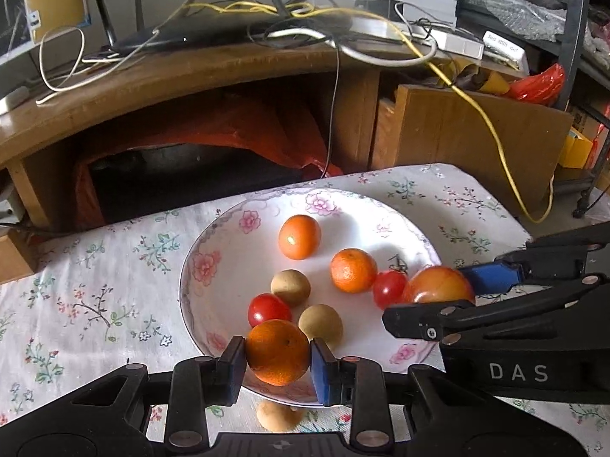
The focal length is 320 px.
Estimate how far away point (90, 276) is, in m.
0.254
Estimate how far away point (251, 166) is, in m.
0.379
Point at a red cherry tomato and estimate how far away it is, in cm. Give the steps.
Location: (266, 306)
Edge pixels: (248, 312), (286, 305)
Span in pixels = √((286 − 248)² + (312 − 305)²) = 39 px
True span ≈ 2.4 cm
Depth = focal length × true span ÷ span in pixels = 320 × 2.4 ÷ 39 = 19.7 cm
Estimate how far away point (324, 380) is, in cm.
10.8
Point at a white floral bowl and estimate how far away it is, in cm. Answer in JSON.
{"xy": [233, 260], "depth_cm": 24.2}
